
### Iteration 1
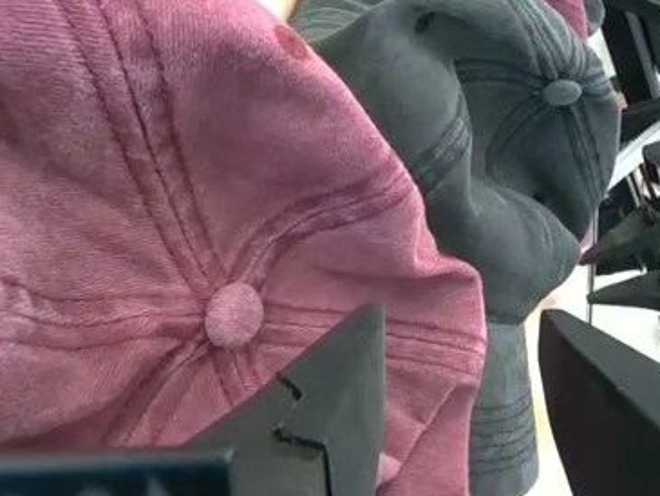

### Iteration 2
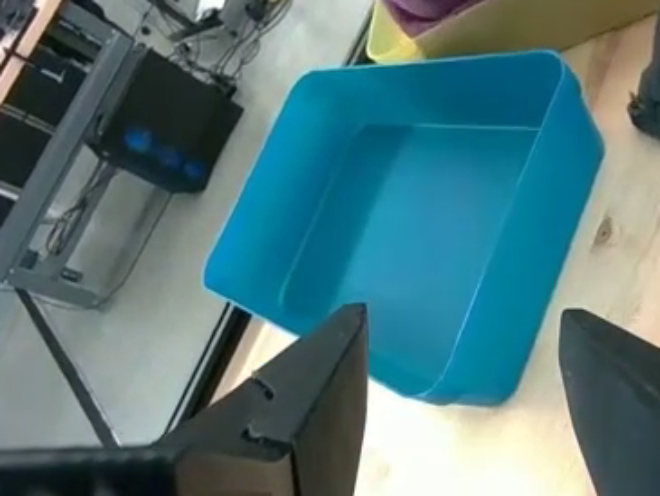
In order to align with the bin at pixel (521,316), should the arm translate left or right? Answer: Hmm, right.
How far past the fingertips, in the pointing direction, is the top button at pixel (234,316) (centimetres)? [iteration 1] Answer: About 2.6 cm.
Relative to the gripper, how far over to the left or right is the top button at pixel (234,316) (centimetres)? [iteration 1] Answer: Something like 5.3 cm left.
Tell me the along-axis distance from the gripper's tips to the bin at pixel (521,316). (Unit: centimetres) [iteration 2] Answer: The bin at pixel (521,316) is 16.0 cm ahead.
